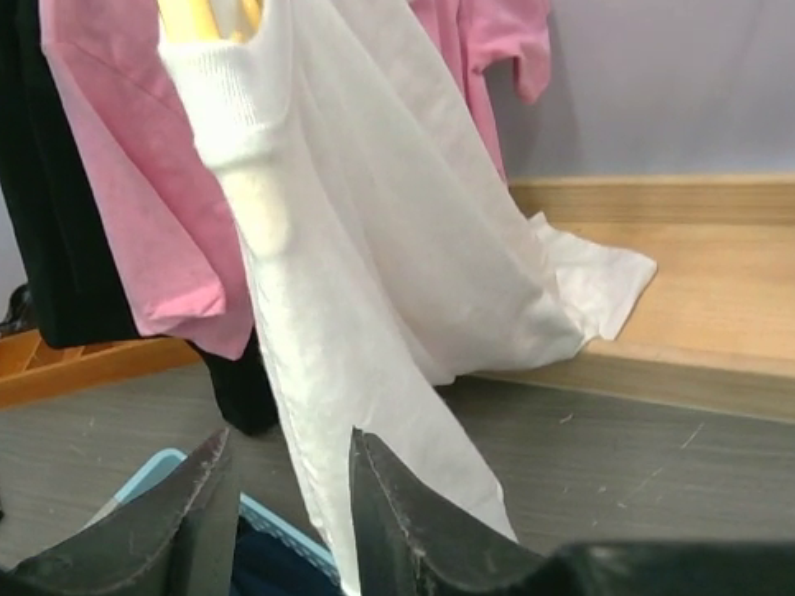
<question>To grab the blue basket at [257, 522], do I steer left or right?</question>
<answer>left</answer>
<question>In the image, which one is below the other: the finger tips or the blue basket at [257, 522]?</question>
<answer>the blue basket at [257, 522]</answer>
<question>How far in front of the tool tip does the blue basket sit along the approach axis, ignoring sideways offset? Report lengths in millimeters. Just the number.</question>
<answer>153</answer>
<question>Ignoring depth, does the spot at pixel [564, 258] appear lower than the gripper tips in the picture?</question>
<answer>no</answer>
